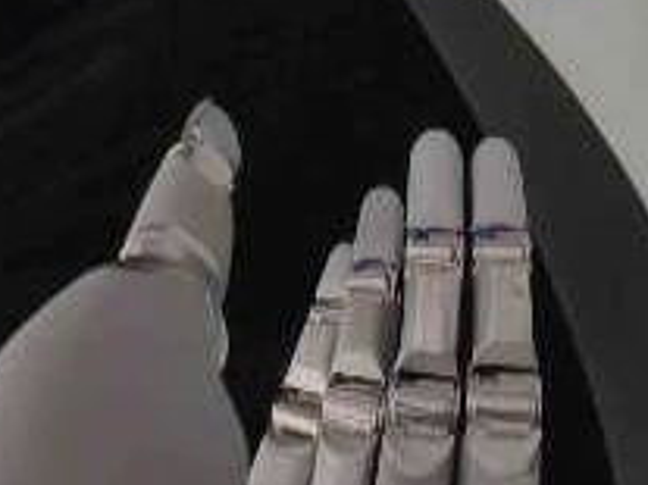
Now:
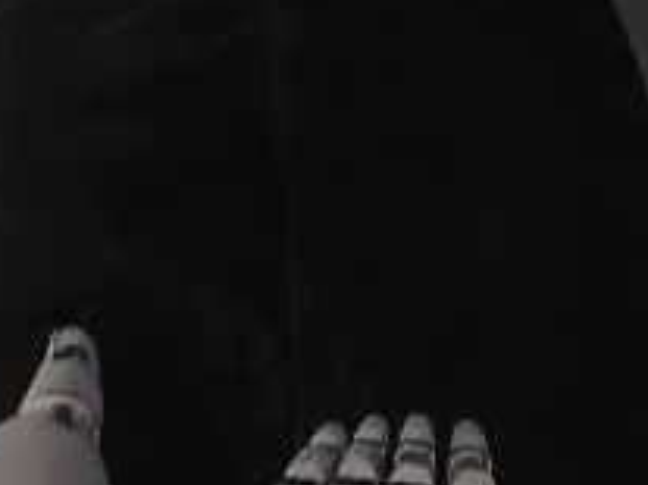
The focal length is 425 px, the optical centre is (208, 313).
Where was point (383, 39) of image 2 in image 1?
[299, 192]
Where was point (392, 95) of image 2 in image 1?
[309, 243]
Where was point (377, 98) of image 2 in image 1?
[295, 248]
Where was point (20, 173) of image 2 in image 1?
out of view
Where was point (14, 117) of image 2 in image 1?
out of view
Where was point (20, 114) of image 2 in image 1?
out of view
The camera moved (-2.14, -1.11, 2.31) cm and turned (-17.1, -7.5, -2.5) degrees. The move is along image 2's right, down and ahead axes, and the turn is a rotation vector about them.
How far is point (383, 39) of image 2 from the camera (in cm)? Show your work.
Match in image 1: (299, 192)
Lens distortion: too large to triangulate
Estimated depth ≈ 62.4 cm
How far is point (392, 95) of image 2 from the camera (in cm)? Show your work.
Match in image 1: (309, 243)
Lens distortion: too large to triangulate
Estimated depth ≈ 59.3 cm
